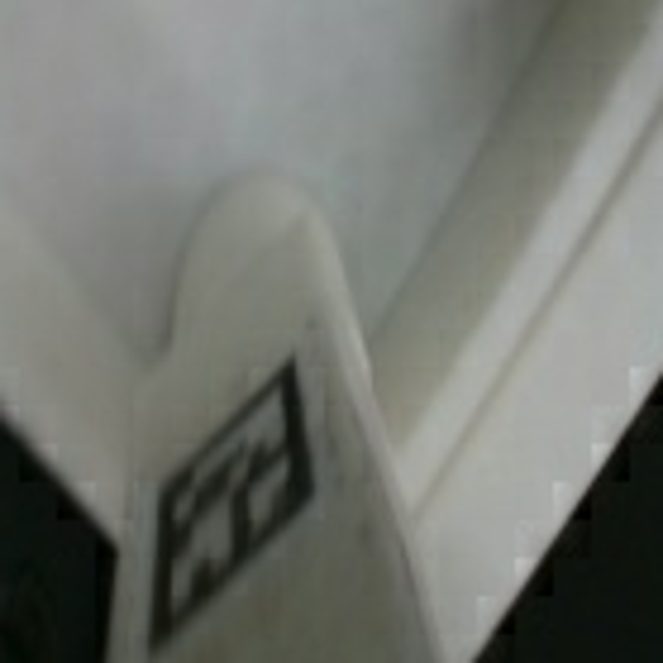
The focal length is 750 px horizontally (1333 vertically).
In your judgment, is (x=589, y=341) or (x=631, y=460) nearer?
(x=589, y=341)

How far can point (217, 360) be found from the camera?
0.115 meters

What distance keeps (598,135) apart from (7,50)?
0.327 feet

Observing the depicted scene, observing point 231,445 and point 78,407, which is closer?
point 231,445

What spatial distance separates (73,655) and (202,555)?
81 millimetres

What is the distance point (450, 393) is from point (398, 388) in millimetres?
13

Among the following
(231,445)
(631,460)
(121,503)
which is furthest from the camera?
(631,460)

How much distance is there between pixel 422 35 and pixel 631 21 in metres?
0.037

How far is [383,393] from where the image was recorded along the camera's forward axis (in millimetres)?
141

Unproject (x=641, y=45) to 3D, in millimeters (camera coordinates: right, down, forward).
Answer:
(49, -25, 118)

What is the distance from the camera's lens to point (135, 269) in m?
0.141

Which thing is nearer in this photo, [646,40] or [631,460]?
[646,40]

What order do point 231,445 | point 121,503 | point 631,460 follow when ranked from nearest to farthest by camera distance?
1. point 231,445
2. point 121,503
3. point 631,460

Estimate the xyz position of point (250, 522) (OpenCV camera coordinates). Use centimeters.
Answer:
(-0.9, 1.3, 8.9)

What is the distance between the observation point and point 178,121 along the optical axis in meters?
0.136

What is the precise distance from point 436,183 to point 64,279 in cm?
7.1

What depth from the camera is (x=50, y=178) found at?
0.443 feet

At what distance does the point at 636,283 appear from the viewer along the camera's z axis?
12.7 centimetres

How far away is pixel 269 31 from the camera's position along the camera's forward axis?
135mm

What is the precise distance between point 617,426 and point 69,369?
9.5 centimetres

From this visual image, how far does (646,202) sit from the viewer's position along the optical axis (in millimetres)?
124

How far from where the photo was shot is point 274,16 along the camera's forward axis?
5.29 inches

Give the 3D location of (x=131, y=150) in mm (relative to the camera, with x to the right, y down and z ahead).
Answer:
(-36, -19, 136)
